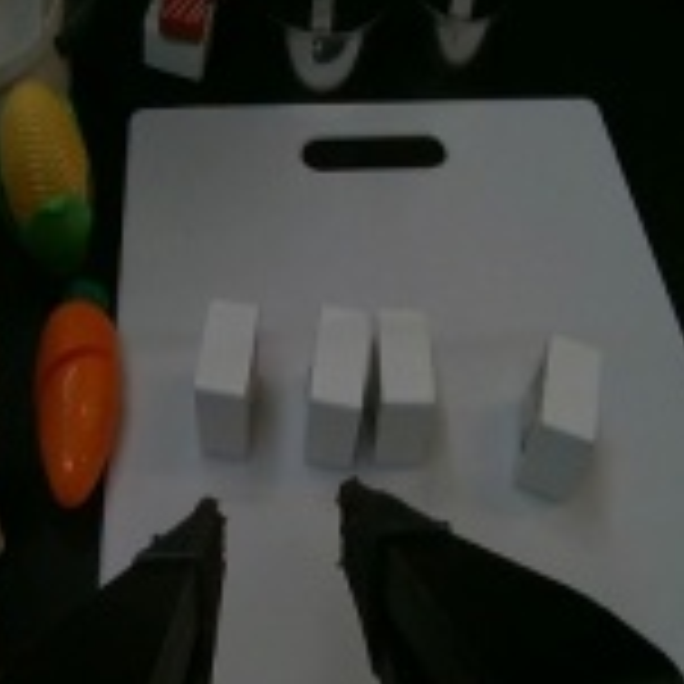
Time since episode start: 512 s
Using depth, how far is point (378,156) from the cutting board @ (523,278), in meters? Return JSON.
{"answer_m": 0.11}
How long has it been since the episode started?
512 seconds
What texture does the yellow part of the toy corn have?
Bumpy rows of kernels
does point (378,156) sit closer to the lens than point (246,595) does
Return JSON.
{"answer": false}
For this photo, is point (672,70) or the cutting board @ (523,278) closer to the camera? Return JSON.
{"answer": "cutting board @ (523,278)"}
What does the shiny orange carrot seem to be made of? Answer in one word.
Plastic
Depth of point (437,110) from the viewer, in meters? Return JSON.
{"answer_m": 0.48}
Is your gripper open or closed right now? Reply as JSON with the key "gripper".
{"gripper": "open"}
